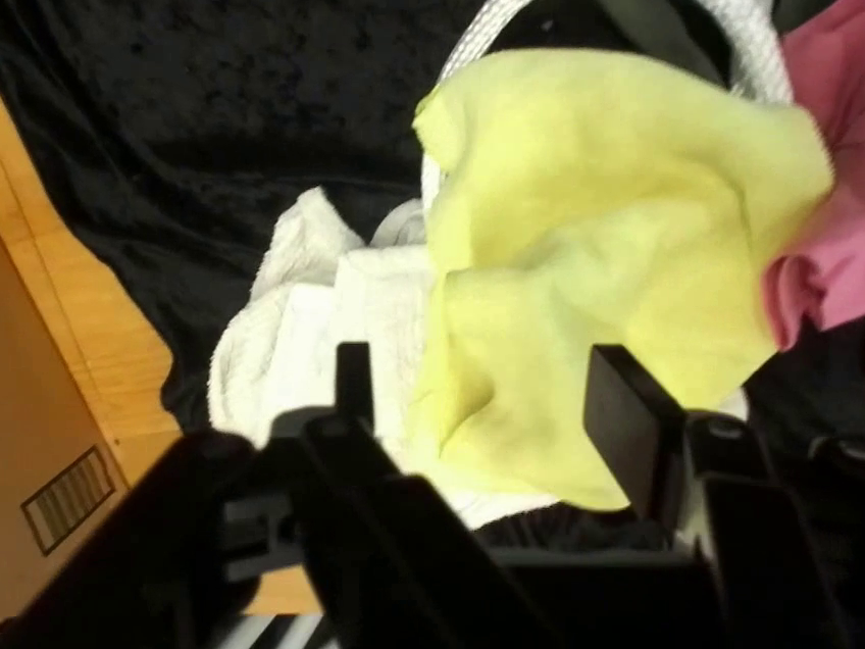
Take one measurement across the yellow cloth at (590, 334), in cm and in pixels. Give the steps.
Physical size ≈ 15.9 cm
Edges: (562, 498), (640, 56)
Size in the image = √((640 - 562)² + (498 - 56)²) = 449 px
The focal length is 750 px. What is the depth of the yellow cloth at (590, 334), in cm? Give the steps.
Distance from the camera = focal length × physical size / size in the image = 750 × 15.9 / 449 = 26.6 cm
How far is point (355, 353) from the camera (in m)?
0.160
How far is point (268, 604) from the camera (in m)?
0.532
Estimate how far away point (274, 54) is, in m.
0.409
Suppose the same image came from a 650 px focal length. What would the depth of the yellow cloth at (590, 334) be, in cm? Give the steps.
Distance from the camera = focal length × physical size / size in the image = 650 × 15.9 / 449 = 23.0 cm
